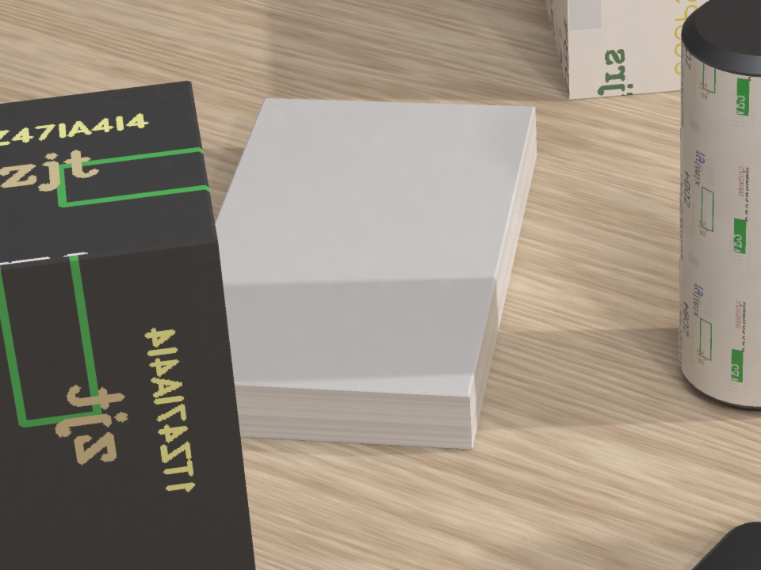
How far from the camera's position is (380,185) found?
3.069 feet

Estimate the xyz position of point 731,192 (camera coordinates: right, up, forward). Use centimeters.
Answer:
(10.9, 2.9, 80.0)

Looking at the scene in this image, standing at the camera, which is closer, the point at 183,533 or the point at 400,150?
the point at 183,533

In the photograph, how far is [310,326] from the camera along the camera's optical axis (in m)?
0.864

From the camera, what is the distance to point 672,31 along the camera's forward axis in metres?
1.008

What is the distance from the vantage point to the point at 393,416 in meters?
0.837

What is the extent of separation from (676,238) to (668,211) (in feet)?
0.060

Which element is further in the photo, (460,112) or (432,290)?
(460,112)

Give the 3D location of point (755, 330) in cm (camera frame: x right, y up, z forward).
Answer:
(12.0, -1.5, 82.5)

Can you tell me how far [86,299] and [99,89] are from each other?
20.54 inches

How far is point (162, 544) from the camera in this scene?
580 millimetres

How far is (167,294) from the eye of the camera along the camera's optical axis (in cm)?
54.3

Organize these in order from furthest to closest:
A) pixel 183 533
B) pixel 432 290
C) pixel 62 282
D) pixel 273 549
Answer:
pixel 432 290
pixel 273 549
pixel 183 533
pixel 62 282

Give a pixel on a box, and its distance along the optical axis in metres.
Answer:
[371,266], 0.892 metres

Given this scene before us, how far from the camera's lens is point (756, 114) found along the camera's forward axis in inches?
30.73

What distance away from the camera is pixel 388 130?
3.175 feet

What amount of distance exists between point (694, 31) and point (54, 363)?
0.308m

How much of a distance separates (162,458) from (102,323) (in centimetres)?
3.9
